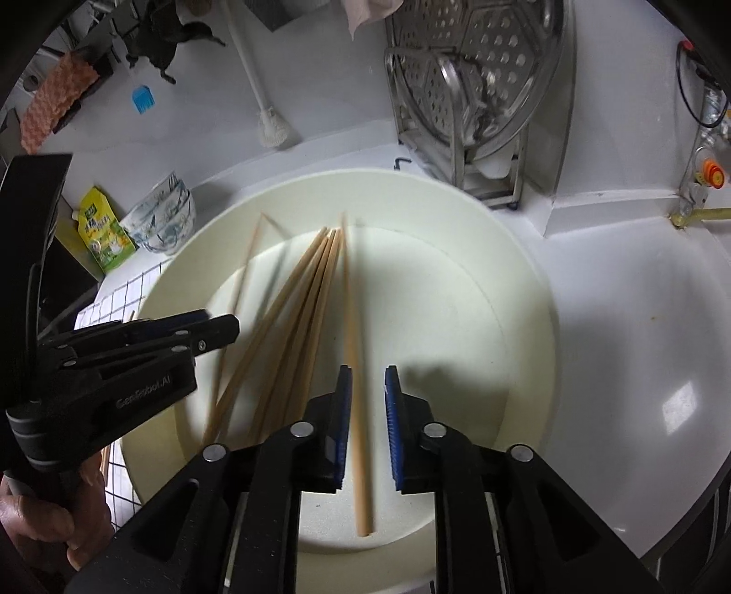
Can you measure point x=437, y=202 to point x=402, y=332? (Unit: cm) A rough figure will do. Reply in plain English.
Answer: Looks like 10 cm.
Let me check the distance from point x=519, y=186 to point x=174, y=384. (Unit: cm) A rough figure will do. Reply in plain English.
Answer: They're about 32 cm apart.
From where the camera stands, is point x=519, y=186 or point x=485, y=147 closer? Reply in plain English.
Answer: It's point x=485, y=147.
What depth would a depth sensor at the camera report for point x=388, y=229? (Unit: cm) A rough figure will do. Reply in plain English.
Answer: Roughly 24 cm from the viewpoint.
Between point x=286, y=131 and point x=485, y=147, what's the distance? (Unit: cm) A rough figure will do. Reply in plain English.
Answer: Just about 31 cm.
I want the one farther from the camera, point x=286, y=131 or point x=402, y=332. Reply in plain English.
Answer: Point x=286, y=131 is the farther one.
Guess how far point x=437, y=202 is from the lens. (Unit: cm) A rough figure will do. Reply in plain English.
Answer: It's 19 cm away.
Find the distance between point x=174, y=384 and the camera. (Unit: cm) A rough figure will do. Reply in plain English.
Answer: About 8 cm.
